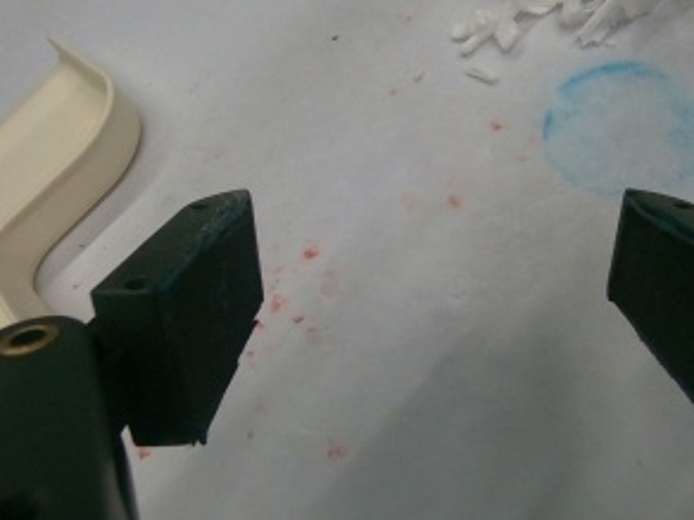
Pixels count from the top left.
From where the camera sits, does the surface at column 471, row 67 lie nearer than the surface at column 196, row 433? Answer: no
Of the two, the surface at column 224, row 103 and the surface at column 291, row 483, which is closest to the camera? Answer: Between the surface at column 224, row 103 and the surface at column 291, row 483, the one that comes first in depth is the surface at column 291, row 483.
Which is nearer to us in this shot, the surface at column 566, row 179 or the surface at column 265, row 29? Answer: Of the surface at column 566, row 179 and the surface at column 265, row 29, the one in front from the camera's view is the surface at column 566, row 179.
Work out how far the surface at column 483, row 485 is from the camera's viewpoint. Answer: The range from the camera to the surface at column 483, row 485 is 0.111 m.
In the actual world, the surface at column 291, row 483 is how far from the surface at column 483, row 485? Answer: Going straight from the surface at column 291, row 483 to the surface at column 483, row 485 covers 0.047 m.
How far apart, point to point, are the surface at column 566, row 179 and the surface at column 471, row 67? Answer: From the surface at column 566, row 179 to the surface at column 471, row 67 it is 0.057 m.
